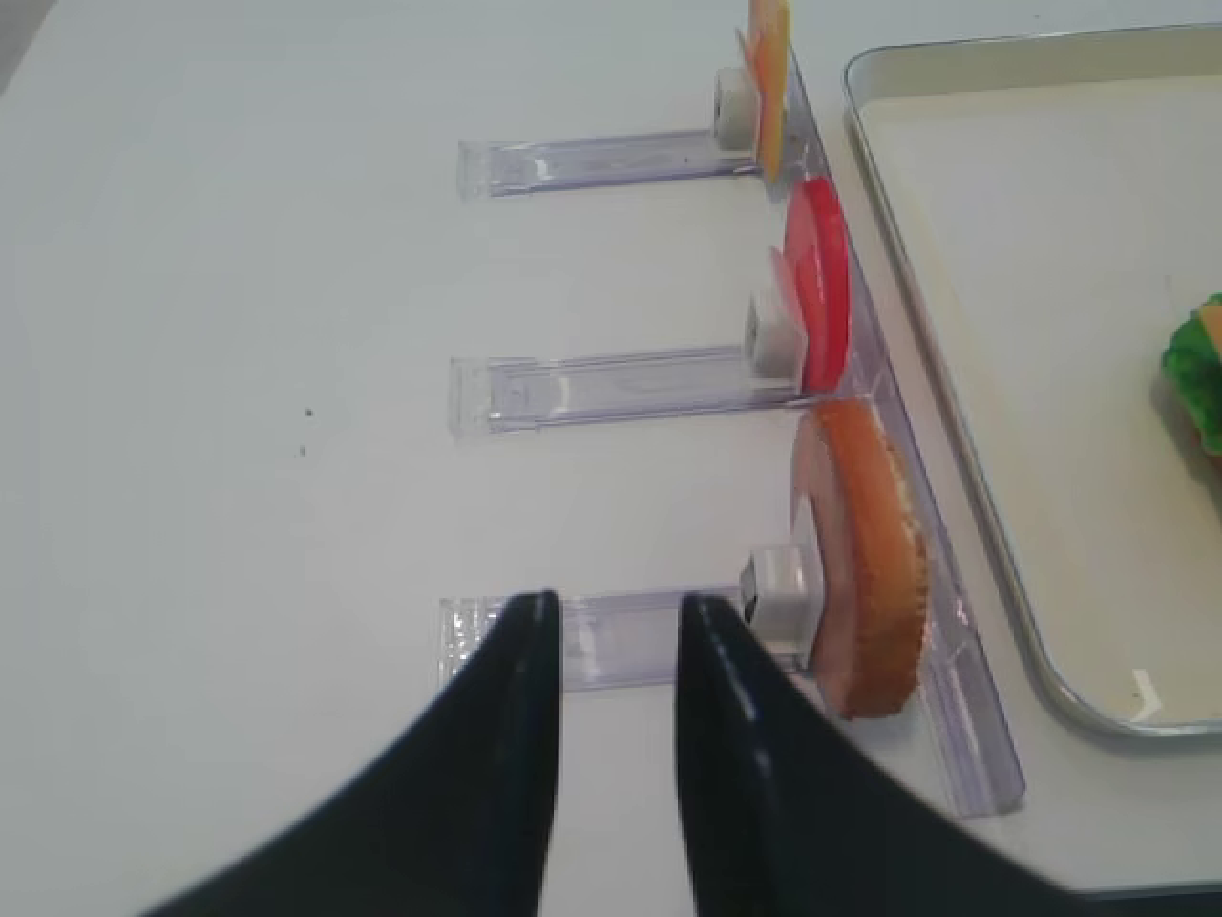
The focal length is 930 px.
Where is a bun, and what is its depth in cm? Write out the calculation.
Location: (846, 463)
Opposite edges: (843, 399), (882, 714)
Size in the image = √((882 - 843)² + (714 - 399)²) = 317 px
Real size ≈ 9.3 cm
Depth = focal length · real size / size in the image = 930 · 9.3 / 317 = 27.3 cm
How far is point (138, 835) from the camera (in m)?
0.322
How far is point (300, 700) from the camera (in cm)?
34.3
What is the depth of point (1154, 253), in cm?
41.9
